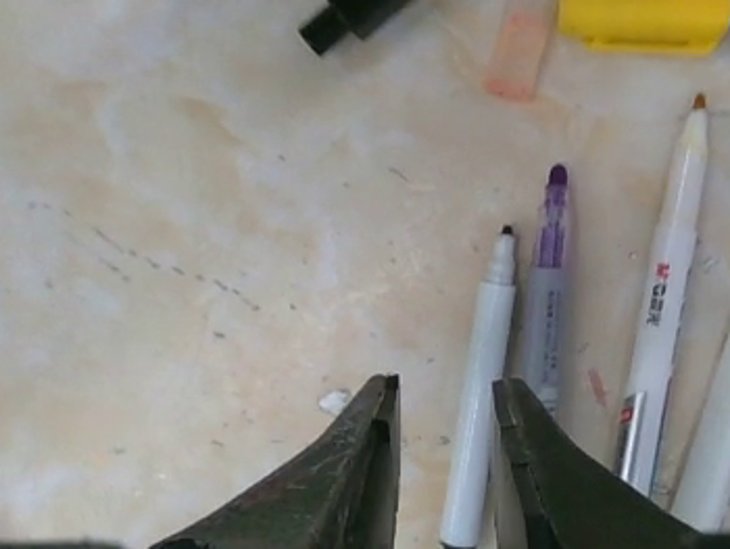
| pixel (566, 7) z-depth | 19.3 centimetres |
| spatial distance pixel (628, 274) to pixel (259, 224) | 9.6 centimetres |
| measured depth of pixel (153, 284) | 22.4 centimetres |
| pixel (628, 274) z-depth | 20.0 centimetres |
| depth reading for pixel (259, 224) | 21.8 centimetres |
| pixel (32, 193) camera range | 23.0 centimetres |
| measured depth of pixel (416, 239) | 21.0 centimetres |
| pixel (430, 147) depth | 20.9 centimetres |
